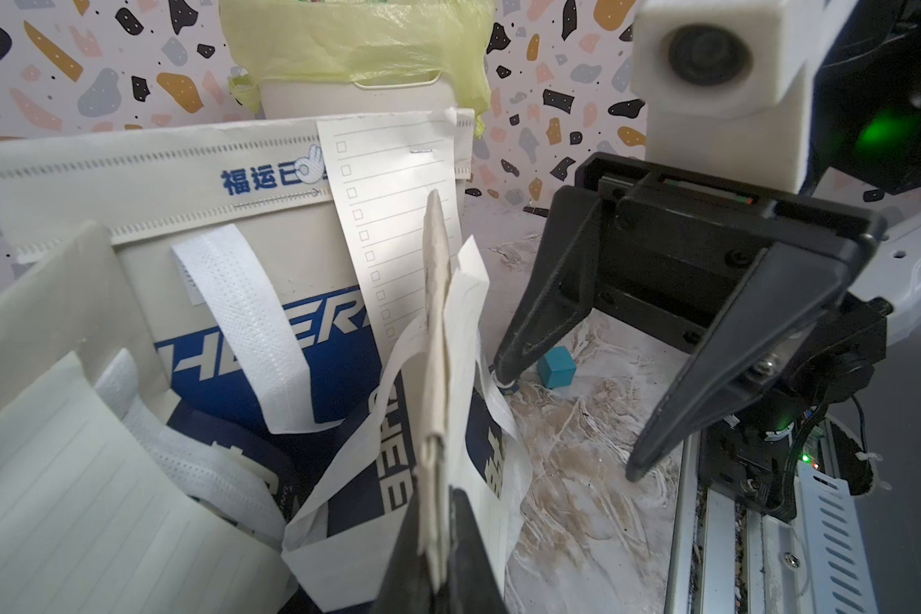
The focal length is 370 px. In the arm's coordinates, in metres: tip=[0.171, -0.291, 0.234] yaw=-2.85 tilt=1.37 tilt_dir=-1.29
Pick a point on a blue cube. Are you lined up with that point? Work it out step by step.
Blue cube: at (555, 370)
Where the gripper would land if lowered vertically: below the image
Gap right in the image ≈ 0.125 m
Gap up in the image ≈ 0.213 m
Image right, in the arm's axes = (cos(yaw), sin(yaw)) = (cos(-2.85), sin(-2.85)) = (-0.958, -0.287)
Image up, in the arm's axes = (-sin(yaw), cos(yaw)) = (0.287, -0.958)
Move = gap right · image right + gap up · image up = 0.125 · (-0.958, -0.287) + 0.213 · (0.287, -0.958) = (-0.059, -0.240) m
New position = tip + move = (0.171, -0.291) + (-0.059, -0.240) = (0.112, -0.531) m
Length of the move = √((-0.059)² + (-0.240)²) = 0.247 m
Lined up (within 0.02 m)? 0.247 ≥ 0.02, so no
